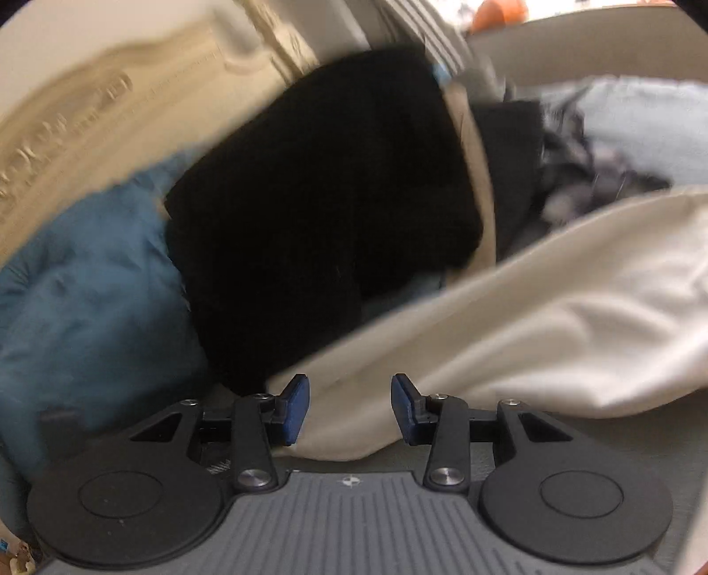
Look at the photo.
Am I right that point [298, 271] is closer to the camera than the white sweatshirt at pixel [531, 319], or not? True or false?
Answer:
False
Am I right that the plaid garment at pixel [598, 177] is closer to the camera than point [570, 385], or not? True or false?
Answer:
False
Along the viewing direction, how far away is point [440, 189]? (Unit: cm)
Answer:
It's 24.6 cm away.
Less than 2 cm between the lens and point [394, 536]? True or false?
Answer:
False
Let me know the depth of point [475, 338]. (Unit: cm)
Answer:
About 20.1 cm from the camera.
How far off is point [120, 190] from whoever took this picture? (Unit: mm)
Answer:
Maybe 570 mm.
